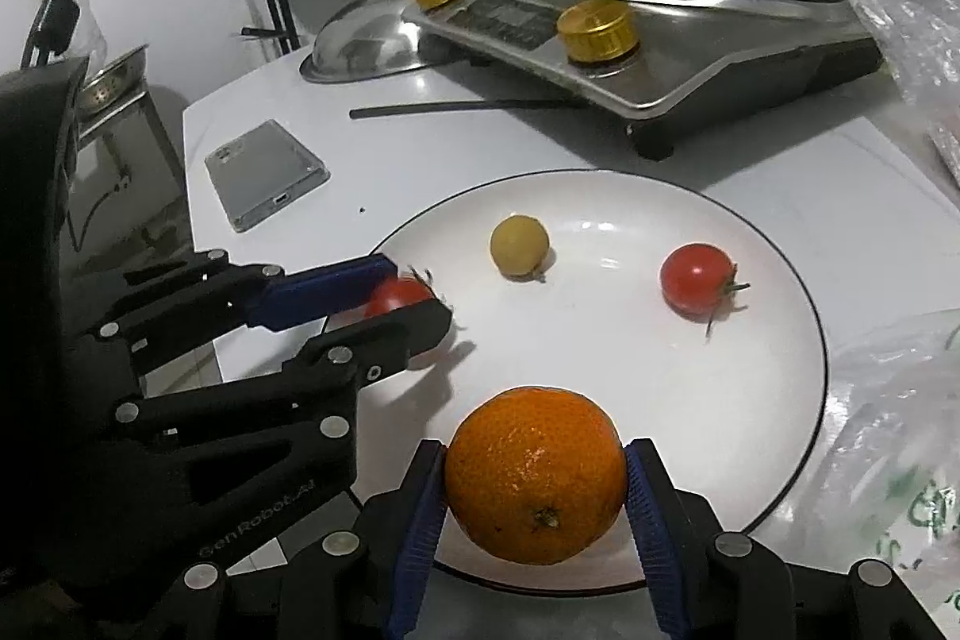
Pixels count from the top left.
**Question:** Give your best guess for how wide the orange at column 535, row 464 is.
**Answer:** Roughly 4 cm

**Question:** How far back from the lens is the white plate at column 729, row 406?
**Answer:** Roughly 16 cm

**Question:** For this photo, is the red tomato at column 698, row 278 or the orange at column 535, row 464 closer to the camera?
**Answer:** The orange

